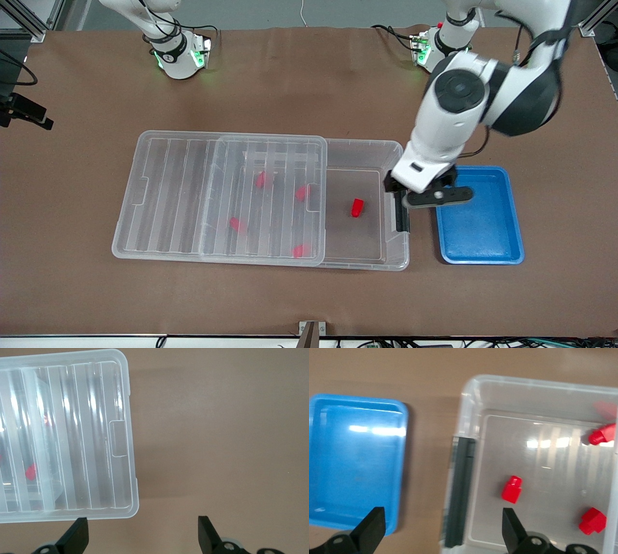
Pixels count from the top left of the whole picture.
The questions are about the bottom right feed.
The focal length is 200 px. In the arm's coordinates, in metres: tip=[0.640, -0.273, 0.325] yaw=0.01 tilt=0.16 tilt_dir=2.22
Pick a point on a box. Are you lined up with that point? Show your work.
Box: at (470, 400)
Spot straight below the gripper: (458, 486)
Offset right in the picture: about 0.020 m
Offset up in the picture: about 0.137 m
Picture right, in the arm's axes = (cos(yaw), sin(yaw)) = (cos(0.01), sin(0.01)) = (1.000, 0.010)
Picture up, in the arm's axes = (-sin(yaw), cos(yaw)) = (-0.010, 1.000)
Move = offset right * picture right + offset up * picture up = 0.020 * (1.000, 0.010) + 0.137 * (-0.010, 1.000) = (0.019, 0.137) m
New position = tip + move = (0.640, -0.273) + (0.019, 0.137) = (0.659, -0.136) m
Distance to move = sqrt(0.019^2 + 0.137^2) = 0.138 m
Lined up (within 0.02 m)? 0.138 >= 0.02, so no
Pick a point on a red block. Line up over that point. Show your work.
Red block: at (513, 489)
Spot straight below the gripper: (458, 486)
Offset right in the picture: about 0.108 m
Offset up in the picture: about -0.029 m
Picture right, in the arm's axes = (cos(yaw), sin(yaw)) = (cos(0.01), sin(0.01)) = (1.000, 0.010)
Picture up, in the arm's axes = (-sin(yaw), cos(yaw)) = (-0.010, 1.000)
Move = offset right * picture right + offset up * picture up = 0.108 * (1.000, 0.010) + (-0.029) * (-0.010, 1.000) = (0.108, -0.028) m
New position = tip + move = (0.640, -0.273) + (0.108, -0.028) = (0.748, -0.301) m
Distance to move = sqrt(0.108^2 + (-0.028)^2) = 0.112 m
Lined up before moving (within 0.02 m)? 0.112 >= 0.02, so no
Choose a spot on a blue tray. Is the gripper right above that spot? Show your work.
Blue tray: at (351, 457)
Spot straight below the gripper: (458, 486)
Offset right in the picture: about -0.294 m
Offset up in the picture: about 0.044 m
Picture right, in the arm's axes = (cos(yaw), sin(yaw)) = (cos(0.01), sin(0.01)) = (1.000, 0.010)
Picture up, in the arm's axes = (-sin(yaw), cos(yaw)) = (-0.010, 1.000)
Move = offset right * picture right + offset up * picture up = -0.294 * (1.000, 0.010) + 0.044 * (-0.010, 1.000) = (-0.294, 0.041) m
New position = tip + move = (0.640, -0.273) + (-0.294, 0.041) = (0.346, -0.232) m
Distance to move = sqrt((-0.294)^2 + 0.041^2) = 0.297 m
Lined up (within 0.02 m)? 0.297 >= 0.02, so no
